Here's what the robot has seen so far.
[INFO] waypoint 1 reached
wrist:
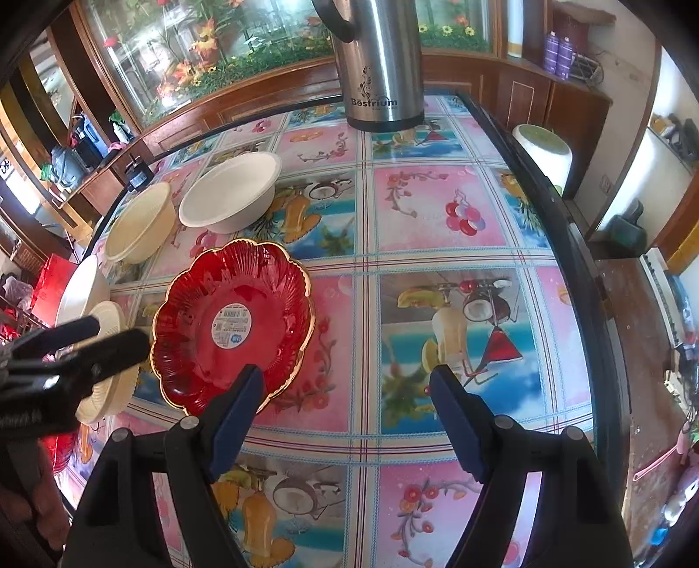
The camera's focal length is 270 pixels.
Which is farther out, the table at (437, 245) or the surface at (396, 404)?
The table at (437, 245)
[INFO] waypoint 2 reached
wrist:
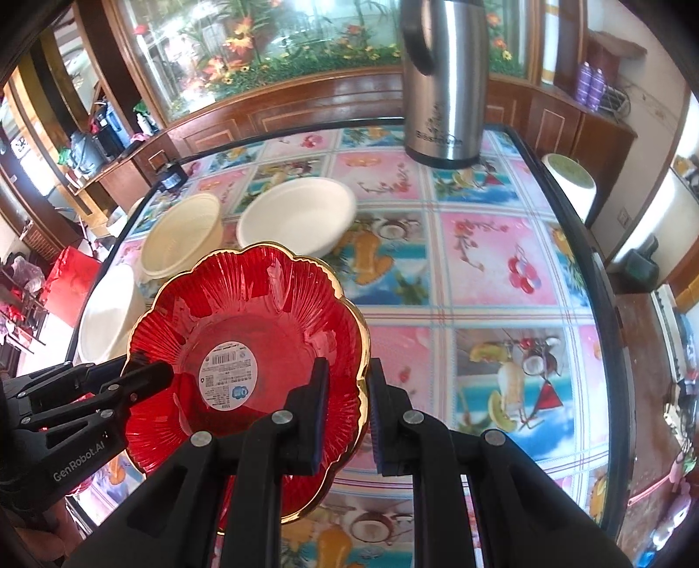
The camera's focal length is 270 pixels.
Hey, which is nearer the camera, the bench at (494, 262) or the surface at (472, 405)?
The surface at (472, 405)
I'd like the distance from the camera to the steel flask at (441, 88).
25.0 centimeters
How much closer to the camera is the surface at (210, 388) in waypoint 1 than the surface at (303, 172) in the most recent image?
19.1 centimeters
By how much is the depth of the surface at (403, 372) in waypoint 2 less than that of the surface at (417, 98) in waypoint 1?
8.1 centimeters
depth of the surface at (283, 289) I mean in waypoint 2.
15.9 centimeters
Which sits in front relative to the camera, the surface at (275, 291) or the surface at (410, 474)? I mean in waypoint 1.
The surface at (410, 474)
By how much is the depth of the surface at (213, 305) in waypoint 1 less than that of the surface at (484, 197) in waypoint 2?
7.0 centimeters
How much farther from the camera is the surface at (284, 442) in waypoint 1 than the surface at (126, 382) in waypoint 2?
6.4 centimeters
